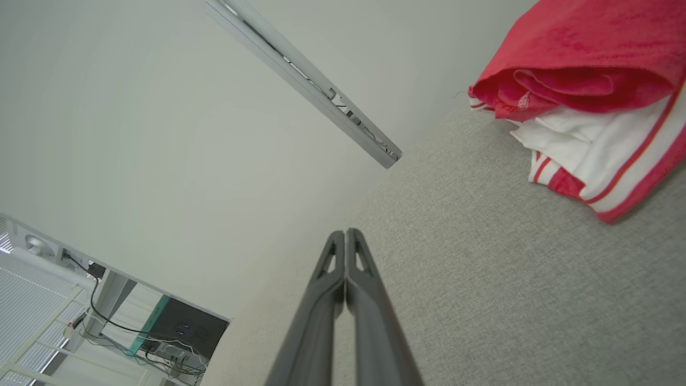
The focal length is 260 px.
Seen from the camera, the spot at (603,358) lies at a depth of 12.8 cm.
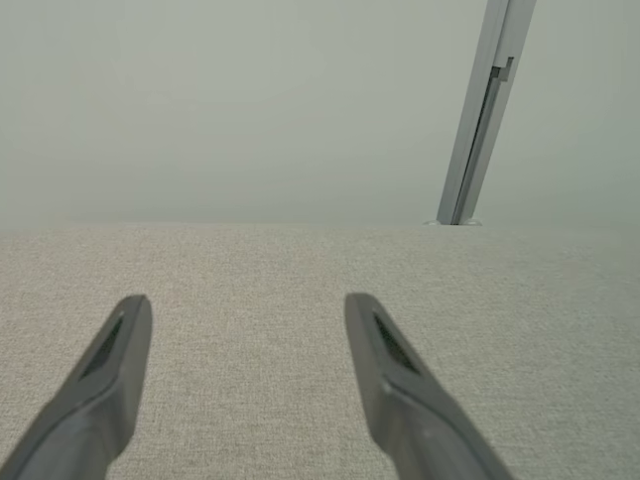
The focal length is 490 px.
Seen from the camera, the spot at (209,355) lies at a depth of 30.9 cm.
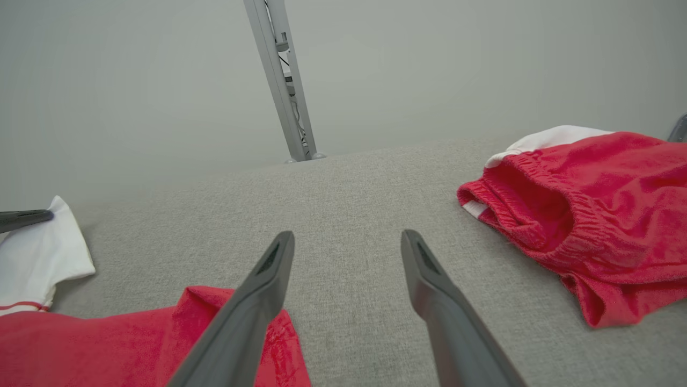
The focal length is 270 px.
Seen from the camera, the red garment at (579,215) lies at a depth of 14.0 cm.
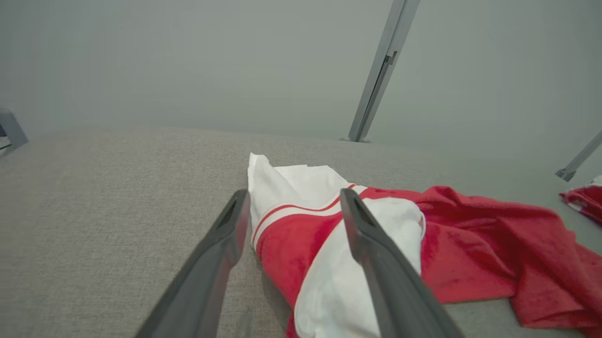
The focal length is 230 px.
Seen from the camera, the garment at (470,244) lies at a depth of 20.6 cm.
